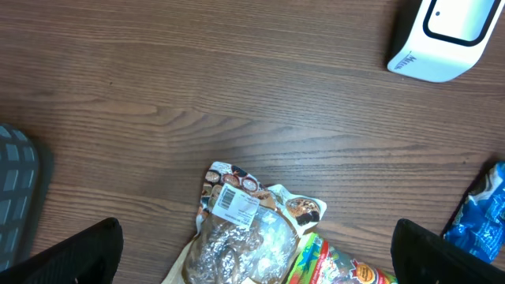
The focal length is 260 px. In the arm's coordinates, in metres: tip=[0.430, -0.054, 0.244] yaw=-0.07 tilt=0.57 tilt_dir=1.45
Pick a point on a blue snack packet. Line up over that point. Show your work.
Blue snack packet: at (476, 233)
Where the gripper would land: (246, 190)
Offset right in the picture ≈ 0.292 m
Offset up in the picture ≈ -0.053 m
Picture right, in the arm's axes = (cos(yaw), sin(yaw)) = (cos(-0.07), sin(-0.07)) = (0.998, -0.070)
Picture up, in the arm's axes = (-sin(yaw), cos(yaw)) = (0.070, 0.998)
Move = offset right × picture right + offset up × picture up = 0.292 × (0.998, -0.070) + (-0.053) × (0.070, 0.998) = (0.288, -0.073) m
New position = tip + move = (0.430, -0.054) + (0.288, -0.073) = (0.718, -0.127) m
Distance to move = √(0.288² + (-0.073)²) = 0.297 m
Lined up before moving (within 0.02 m)? 0.297 ≥ 0.02, so no
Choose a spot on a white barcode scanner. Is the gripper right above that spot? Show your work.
White barcode scanner: at (443, 35)
Where the gripper would land: (246, 190)
Offset right in the picture ≈ 0.228 m
Offset up in the picture ≈ 0.184 m
Picture right, in the arm's axes = (cos(yaw), sin(yaw)) = (cos(-0.07), sin(-0.07)) = (0.998, -0.070)
Picture up, in the arm's axes = (-sin(yaw), cos(yaw)) = (0.070, 0.998)
Move = offset right × picture right + offset up × picture up = 0.228 × (0.998, -0.070) + 0.184 × (0.070, 0.998) = (0.240, 0.168) m
New position = tip + move = (0.430, -0.054) + (0.240, 0.168) = (0.670, 0.114) m
Distance to move = √(0.240² + 0.168²) = 0.293 m
Lined up (within 0.02 m)? 0.293 ≥ 0.02, so no
